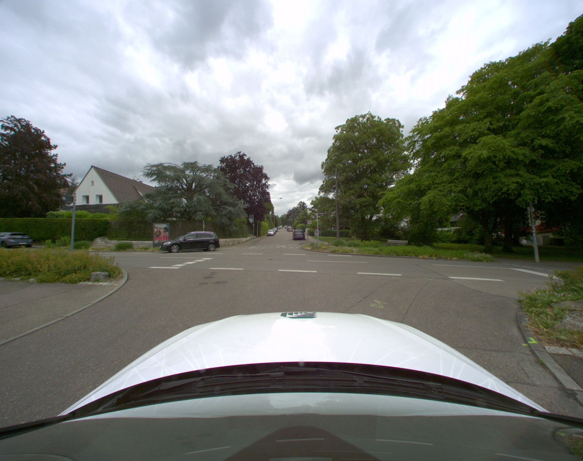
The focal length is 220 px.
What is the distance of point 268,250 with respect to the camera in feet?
59.7

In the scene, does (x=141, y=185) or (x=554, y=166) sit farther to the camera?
(x=141, y=185)

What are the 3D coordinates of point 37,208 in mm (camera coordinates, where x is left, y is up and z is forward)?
(41191, 3313, 34872)

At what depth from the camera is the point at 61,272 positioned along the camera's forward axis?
7392mm

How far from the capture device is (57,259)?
7.59 meters

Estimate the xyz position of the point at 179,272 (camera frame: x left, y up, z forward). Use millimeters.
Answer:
(4312, -1607, 8124)

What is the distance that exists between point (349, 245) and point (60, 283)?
55.6 ft

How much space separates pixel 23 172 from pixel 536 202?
2683 inches

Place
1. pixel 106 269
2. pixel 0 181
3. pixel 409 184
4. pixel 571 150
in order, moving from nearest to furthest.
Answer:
1. pixel 106 269
2. pixel 571 150
3. pixel 409 184
4. pixel 0 181

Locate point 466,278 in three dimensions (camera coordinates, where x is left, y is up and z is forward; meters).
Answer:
(-5.47, -1.56, 6.99)

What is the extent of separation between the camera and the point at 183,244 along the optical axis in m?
17.1

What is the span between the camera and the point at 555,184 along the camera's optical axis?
12222 mm

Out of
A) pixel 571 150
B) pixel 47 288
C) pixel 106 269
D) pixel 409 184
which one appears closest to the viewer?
pixel 47 288

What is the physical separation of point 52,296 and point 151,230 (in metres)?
20.4

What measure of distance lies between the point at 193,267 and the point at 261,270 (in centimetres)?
298

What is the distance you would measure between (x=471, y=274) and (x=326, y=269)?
5.09 metres

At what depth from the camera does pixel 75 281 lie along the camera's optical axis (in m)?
6.96

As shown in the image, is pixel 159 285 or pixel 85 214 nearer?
pixel 159 285

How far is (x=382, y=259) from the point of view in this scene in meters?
12.2

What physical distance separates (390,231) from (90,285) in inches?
1307

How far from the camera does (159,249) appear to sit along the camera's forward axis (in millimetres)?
18912

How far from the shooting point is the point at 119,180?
36315mm

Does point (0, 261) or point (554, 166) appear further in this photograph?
point (554, 166)
